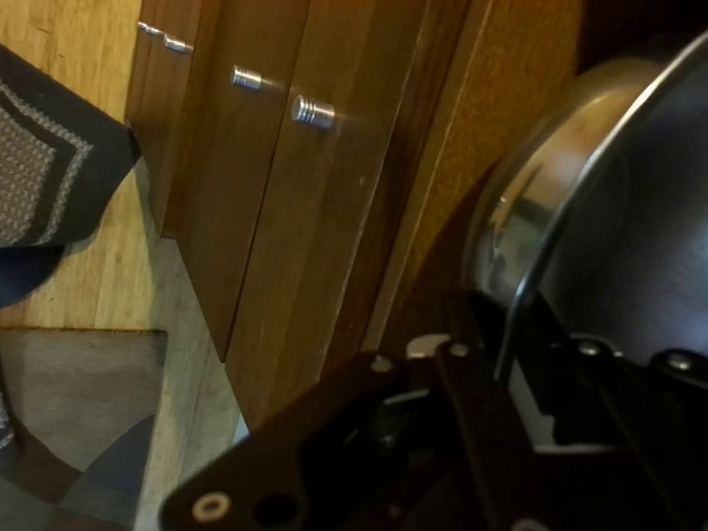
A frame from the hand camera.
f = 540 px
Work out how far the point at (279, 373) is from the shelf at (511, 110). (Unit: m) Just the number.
0.164
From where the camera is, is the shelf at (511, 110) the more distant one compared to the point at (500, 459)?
yes
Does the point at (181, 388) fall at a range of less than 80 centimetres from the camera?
no
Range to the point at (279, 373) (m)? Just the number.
0.272
